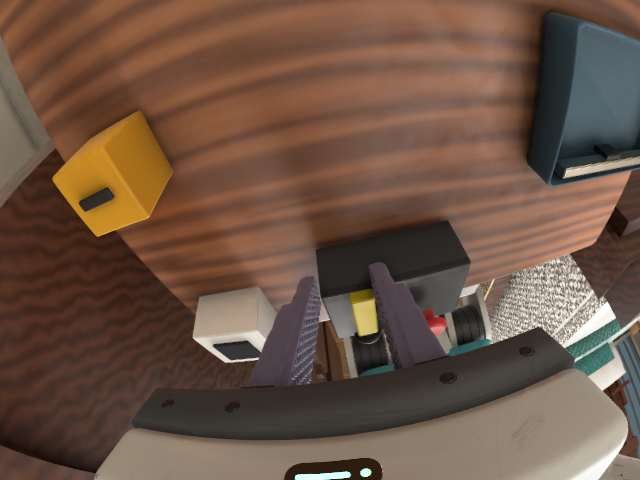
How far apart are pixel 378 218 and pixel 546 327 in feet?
3.056

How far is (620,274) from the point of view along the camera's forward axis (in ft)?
0.975

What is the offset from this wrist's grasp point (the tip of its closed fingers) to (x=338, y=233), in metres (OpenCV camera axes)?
(-0.003, -0.038, 0.027)

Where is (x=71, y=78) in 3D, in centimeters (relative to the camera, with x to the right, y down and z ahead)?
(-15.8, -10.2, 11.0)

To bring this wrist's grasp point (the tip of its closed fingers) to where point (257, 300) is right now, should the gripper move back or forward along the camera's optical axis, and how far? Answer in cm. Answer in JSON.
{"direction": "forward", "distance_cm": 5.6}

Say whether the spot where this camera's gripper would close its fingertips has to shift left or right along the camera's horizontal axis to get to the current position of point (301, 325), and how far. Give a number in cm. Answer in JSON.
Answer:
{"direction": "left", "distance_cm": 2.7}

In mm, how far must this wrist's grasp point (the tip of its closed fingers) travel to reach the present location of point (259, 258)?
83

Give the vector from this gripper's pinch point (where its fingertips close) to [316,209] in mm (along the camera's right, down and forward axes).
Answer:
(-21, -56, 7)

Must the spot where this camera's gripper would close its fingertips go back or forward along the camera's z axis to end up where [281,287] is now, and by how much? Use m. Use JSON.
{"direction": "forward", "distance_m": 0.074}

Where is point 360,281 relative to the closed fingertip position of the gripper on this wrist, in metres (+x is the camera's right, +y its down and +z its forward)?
(0.012, -0.002, 0.004)

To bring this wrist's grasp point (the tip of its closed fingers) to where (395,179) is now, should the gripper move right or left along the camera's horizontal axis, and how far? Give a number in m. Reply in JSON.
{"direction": "right", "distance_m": 0.037}

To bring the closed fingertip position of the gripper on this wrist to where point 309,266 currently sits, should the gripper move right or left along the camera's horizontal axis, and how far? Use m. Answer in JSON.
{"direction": "left", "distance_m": 0.028}

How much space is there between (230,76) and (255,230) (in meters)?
0.120

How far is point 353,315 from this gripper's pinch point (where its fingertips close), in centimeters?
4.2

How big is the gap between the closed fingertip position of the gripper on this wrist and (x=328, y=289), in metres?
0.014

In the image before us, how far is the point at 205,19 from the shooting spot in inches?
4.30

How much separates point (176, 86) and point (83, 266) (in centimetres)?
22.2

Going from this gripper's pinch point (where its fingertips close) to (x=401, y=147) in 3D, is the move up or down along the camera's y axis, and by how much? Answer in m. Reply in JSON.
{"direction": "up", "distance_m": 0.095}

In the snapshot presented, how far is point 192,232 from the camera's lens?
8.48 inches

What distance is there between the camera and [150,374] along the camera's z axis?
0.933 ft
